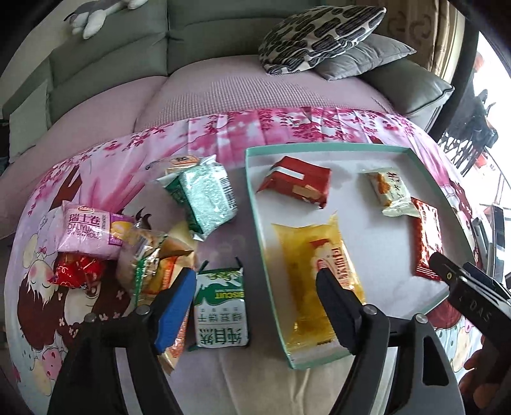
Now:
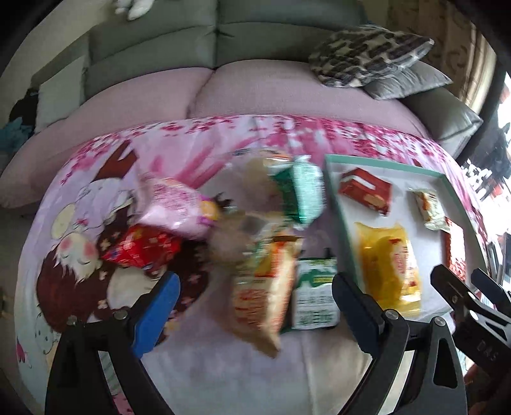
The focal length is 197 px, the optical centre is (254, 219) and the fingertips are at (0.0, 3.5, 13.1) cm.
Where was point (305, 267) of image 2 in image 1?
[204, 281]
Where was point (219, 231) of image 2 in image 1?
[122, 250]
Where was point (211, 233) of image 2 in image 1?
[119, 252]
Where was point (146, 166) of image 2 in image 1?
[87, 190]
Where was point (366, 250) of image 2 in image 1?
[287, 256]
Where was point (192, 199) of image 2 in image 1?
[103, 221]
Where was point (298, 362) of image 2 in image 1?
[216, 379]
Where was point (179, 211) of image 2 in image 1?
[91, 236]
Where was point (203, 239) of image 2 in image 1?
[117, 259]
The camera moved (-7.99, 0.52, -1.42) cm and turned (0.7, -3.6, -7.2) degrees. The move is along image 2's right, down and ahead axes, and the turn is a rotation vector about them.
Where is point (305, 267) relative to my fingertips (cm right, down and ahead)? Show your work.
Match in image 1: (204, 281)
Lens distortion: small
With the camera's turn undone = (204, 281) rotated by (-0.7, 3.6, 7.2) degrees = (209, 277)
Shift in x = 209 - 305 = -96 px
Pixels from centre = 209 - 254 = -45 px
Depth = (focal length × move right - pixels from centre × move ahead) / shift = (197 × (-7.99) - (-45) × (-1.42)) / (-96) = (-1574.03 - 63.9) / (-96) = -1637.93 / (-96) = 17.1 cm
Right of the camera ≈ 4.6 cm
Down from the camera ≈ 4.3 cm
Offset = (right, down, depth) - fingertips = (4.6, 4.3, 17.1) - (0.0, 3.5, 13.1) = (4.6, 0.8, 4.0) cm
Between the fingers? no
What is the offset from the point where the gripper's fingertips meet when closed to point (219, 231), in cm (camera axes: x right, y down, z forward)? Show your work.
Match in image 1: (122, 250)
Lens distortion: too large to triangulate
Estimated depth ≈ 16.5 cm
Right of the camera = (x - centre x) × depth / focal length = (219 - 254) × 16.5 / 197 = -2.9 cm
Down from the camera = (y - centre y) × depth / focal length = (231 - 219) × 16.5 / 197 = 1.0 cm
Offset = (right, down, depth) - fingertips = (-2.9, 1.0, 16.5) - (0.0, 3.5, 13.1) = (-2.9, -2.5, 3.4) cm
Between the fingers? no
